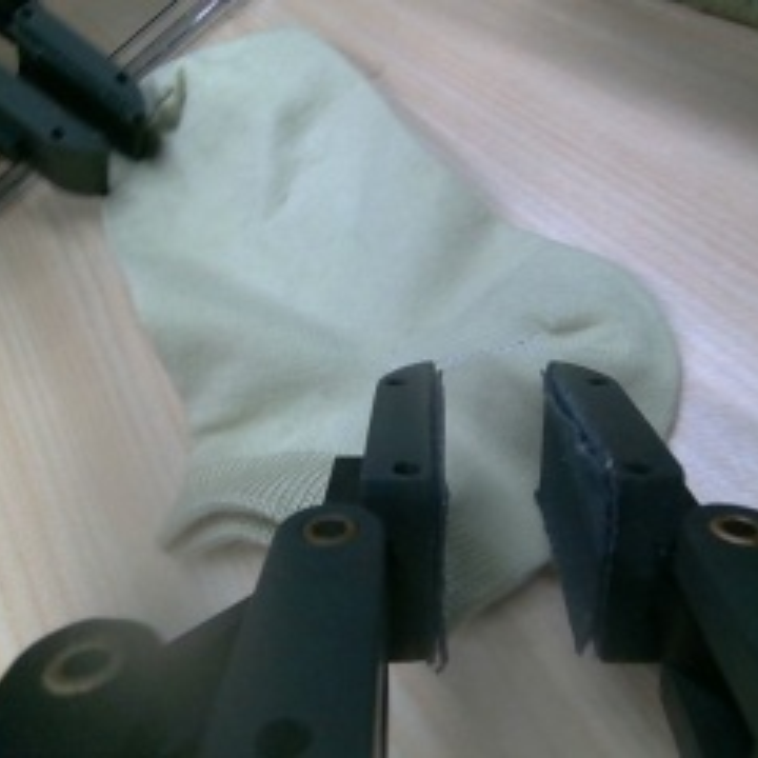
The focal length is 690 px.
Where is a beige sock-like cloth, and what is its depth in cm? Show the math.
Position in the image: (323, 263)
Endpoints: (183, 550), (463, 184)
Span in pixels = √((463 − 183)² + (550 − 184)²) = 461 px
Actual span ≈ 9.3 cm
Depth = focal length × actual span ÷ span in pixels = 690 × 9.3 ÷ 461 = 13.9 cm
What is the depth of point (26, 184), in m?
0.21
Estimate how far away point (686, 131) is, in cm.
13.3
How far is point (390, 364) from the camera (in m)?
0.12
